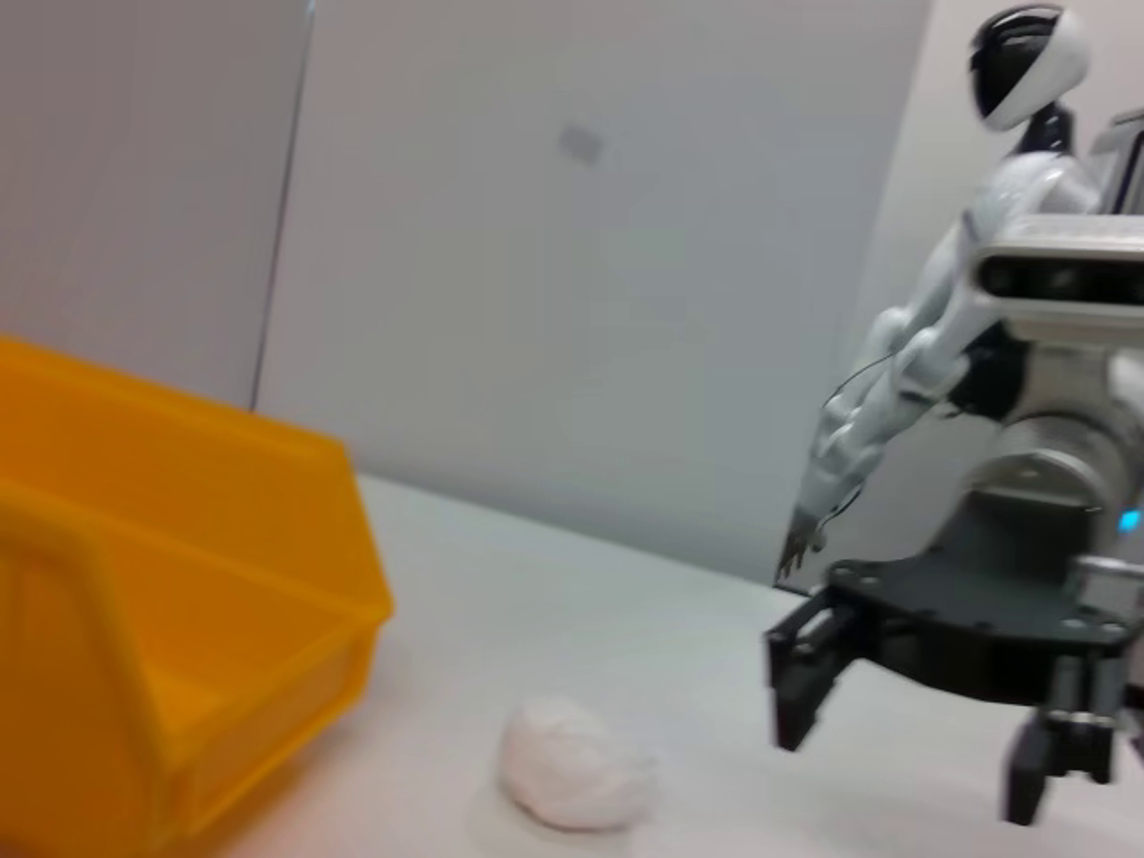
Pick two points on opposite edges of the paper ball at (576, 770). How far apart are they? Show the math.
Real span ~ 4.3 cm
Edges: (549, 825), (602, 719)
Span in pixels = sqrt((602 - 549)**2 + (825 - 719)**2) = 119 px
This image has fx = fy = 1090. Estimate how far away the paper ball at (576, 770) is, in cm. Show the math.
Depth = focal length * real span / span in pixels = 1090 * 4.3 / 119 = 39.4 cm
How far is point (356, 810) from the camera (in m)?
0.40
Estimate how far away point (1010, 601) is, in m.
0.38
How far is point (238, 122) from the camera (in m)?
0.70
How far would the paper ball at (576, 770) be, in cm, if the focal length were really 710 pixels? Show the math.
Depth = focal length * real span / span in pixels = 710 * 4.3 / 119 = 25.7 cm
